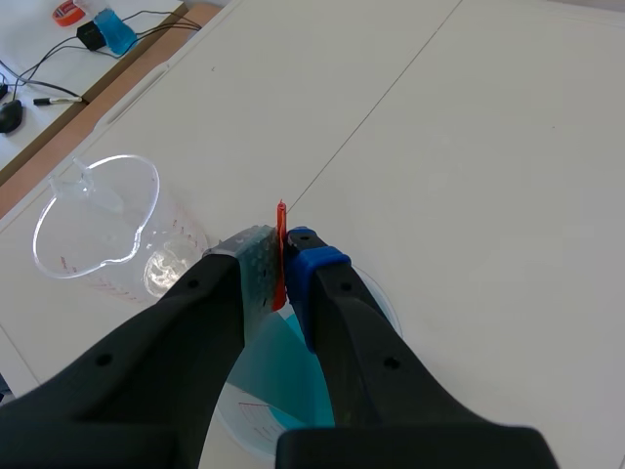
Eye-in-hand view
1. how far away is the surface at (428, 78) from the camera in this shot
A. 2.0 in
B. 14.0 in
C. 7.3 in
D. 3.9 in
B.
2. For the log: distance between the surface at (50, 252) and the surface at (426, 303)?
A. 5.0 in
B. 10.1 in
B.
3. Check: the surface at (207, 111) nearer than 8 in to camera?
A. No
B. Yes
A.
